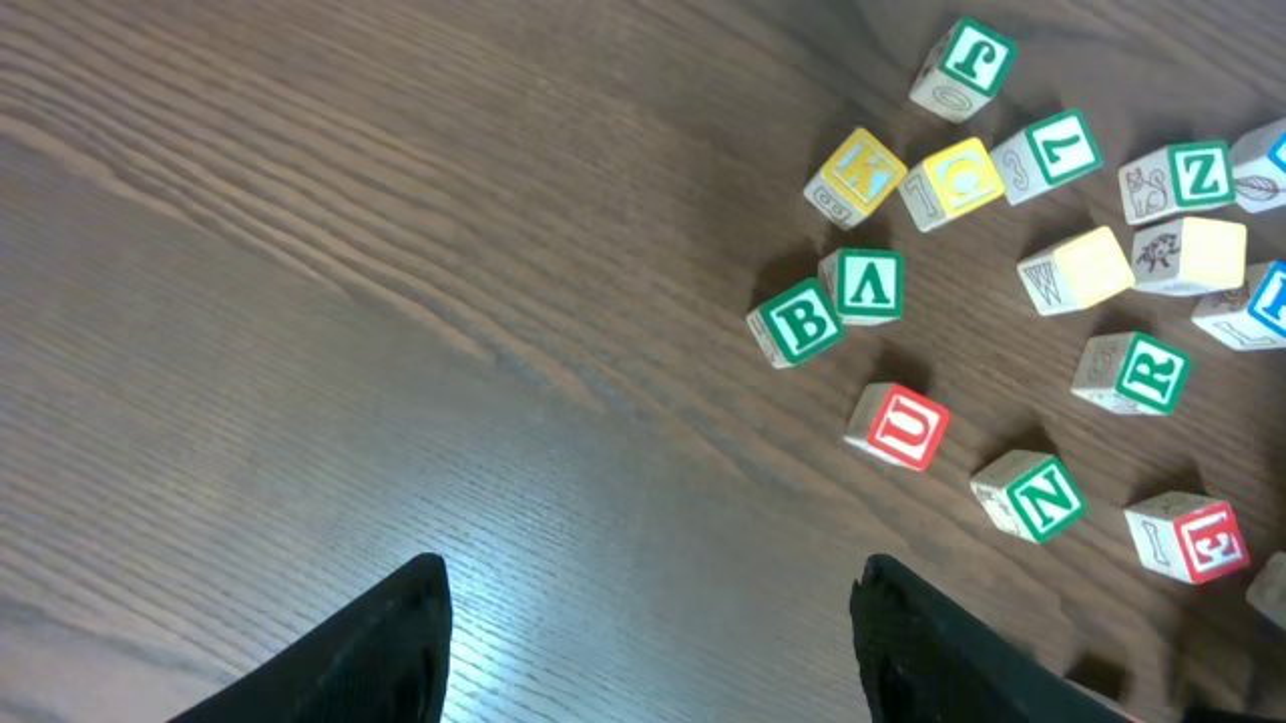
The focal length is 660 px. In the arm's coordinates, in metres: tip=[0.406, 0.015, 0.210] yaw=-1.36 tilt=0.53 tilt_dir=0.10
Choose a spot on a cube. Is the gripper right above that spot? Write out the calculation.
Cube: at (1186, 531)
Spot straight below the gripper: (616, 467)
Offset right in the image: about 0.255 m
Offset up in the image: about -0.025 m
Image right, in the arm's axes = (cos(yaw), sin(yaw)) = (cos(-1.36), sin(-1.36)) = (0.209, -0.978)
Image up, in the arm's axes = (-sin(yaw), cos(yaw)) = (0.978, 0.209)
Move = offset right * image right + offset up * image up = 0.255 * (0.209, -0.978) + (-0.025) * (0.978, 0.209) = (0.029, -0.255) m
New position = tip + move = (0.406, 0.015) + (0.029, -0.255) = (0.435, -0.240) m
Distance to move = sqrt(0.029^2 + (-0.255)^2) = 0.257 m
Lined up (within 0.02 m)? 0.257 >= 0.02, so no
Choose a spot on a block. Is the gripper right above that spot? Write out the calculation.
Block: at (1078, 272)
Spot straight below the gripper: (616, 467)
Offset right in the image: about 0.208 m
Offset up in the image: about 0.092 m
Image right, in the arm's axes = (cos(yaw), sin(yaw)) = (cos(-1.36), sin(-1.36)) = (0.209, -0.978)
Image up, in the arm's axes = (-sin(yaw), cos(yaw)) = (0.978, 0.209)
Move = offset right * image right + offset up * image up = 0.208 * (0.209, -0.978) + 0.092 * (0.978, 0.209) = (0.133, -0.184) m
New position = tip + move = (0.406, 0.015) + (0.133, -0.184) = (0.539, -0.169) m
Distance to move = sqrt(0.133^2 + (-0.184)^2) = 0.227 m
Lined up (within 0.02 m)? 0.227 >= 0.02, so no
